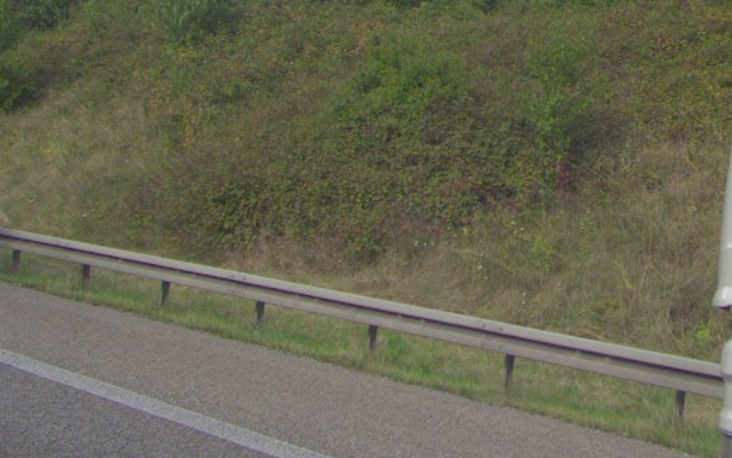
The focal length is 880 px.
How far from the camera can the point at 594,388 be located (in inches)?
441

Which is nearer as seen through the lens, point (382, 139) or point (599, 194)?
point (599, 194)

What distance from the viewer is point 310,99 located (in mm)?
23751

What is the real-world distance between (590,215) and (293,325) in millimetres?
5735

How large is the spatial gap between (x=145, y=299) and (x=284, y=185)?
4.23m

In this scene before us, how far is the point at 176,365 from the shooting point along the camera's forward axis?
8.88 metres

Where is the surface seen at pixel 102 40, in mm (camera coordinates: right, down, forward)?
(-10121, -7168, 37603)

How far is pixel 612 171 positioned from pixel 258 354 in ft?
29.8

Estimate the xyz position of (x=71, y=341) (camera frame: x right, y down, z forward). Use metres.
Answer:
(-2.90, 1.11, 9.57)

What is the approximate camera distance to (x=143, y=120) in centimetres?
2727

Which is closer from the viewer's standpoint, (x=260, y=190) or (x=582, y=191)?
(x=582, y=191)

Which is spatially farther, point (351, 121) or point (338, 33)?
point (338, 33)

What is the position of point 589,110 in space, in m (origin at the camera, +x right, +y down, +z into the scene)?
(4.80, -2.47, 18.45)

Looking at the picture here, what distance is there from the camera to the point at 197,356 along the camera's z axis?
9386mm

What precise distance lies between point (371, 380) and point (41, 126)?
24.5 m

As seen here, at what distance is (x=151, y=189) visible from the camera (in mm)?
21168

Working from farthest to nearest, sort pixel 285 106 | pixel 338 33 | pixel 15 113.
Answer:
pixel 15 113
pixel 338 33
pixel 285 106

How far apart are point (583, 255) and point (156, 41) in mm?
24280

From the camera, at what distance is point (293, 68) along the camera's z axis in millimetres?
27004

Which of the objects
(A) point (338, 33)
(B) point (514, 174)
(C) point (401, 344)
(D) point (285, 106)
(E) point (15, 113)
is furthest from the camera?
(E) point (15, 113)

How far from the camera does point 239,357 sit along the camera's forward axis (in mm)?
9646

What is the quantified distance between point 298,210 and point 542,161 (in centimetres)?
474

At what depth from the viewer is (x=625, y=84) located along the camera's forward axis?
62.8 feet
